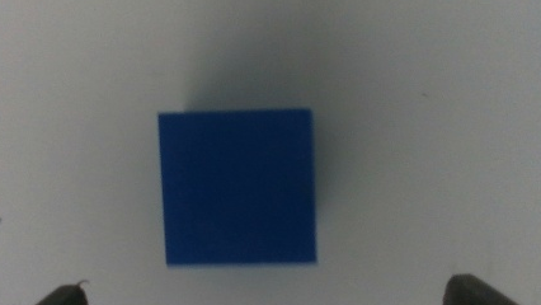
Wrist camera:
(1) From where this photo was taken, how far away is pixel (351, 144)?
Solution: 24 centimetres
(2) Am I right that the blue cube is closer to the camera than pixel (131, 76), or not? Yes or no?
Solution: Yes
